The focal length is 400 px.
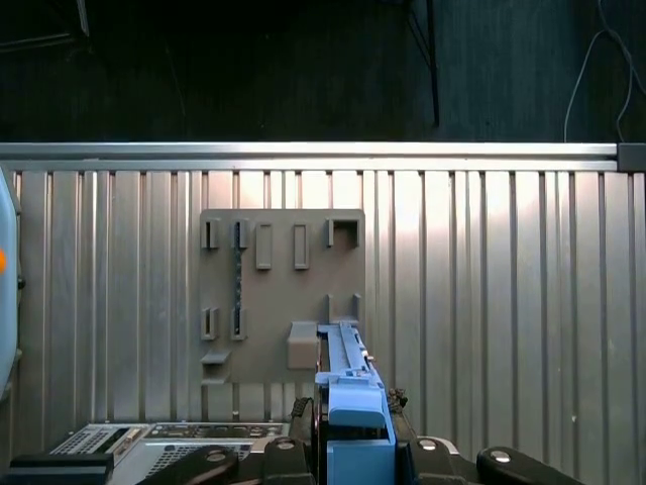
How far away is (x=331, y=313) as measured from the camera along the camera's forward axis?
1.592 ft

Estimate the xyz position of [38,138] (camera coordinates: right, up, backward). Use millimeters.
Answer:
(-947, 360, -1315)

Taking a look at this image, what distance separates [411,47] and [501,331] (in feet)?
3.649

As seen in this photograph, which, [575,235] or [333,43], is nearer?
[575,235]

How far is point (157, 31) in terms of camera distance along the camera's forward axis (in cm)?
132.6

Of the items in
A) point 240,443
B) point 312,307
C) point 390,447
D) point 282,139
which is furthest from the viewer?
point 282,139

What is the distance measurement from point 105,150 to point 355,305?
0.371 meters

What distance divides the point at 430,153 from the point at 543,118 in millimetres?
1041

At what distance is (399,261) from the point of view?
51.2cm

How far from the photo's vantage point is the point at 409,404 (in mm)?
507

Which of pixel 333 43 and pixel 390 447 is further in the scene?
pixel 333 43

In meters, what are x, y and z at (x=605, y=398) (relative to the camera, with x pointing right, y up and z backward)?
(0.367, -0.197, -0.514)

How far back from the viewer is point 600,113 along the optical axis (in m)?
1.323

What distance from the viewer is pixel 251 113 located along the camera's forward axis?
51.65 inches

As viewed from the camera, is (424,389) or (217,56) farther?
(217,56)

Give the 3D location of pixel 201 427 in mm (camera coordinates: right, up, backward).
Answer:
(-147, -218, -479)

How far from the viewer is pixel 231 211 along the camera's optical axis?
1.636 feet

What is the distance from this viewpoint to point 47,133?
131.4 centimetres

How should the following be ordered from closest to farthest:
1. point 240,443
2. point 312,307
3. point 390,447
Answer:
point 390,447, point 240,443, point 312,307

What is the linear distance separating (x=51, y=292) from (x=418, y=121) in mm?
1139

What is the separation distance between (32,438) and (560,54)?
1680 mm

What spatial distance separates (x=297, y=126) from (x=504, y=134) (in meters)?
0.682

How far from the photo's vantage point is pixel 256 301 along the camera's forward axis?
0.497 metres
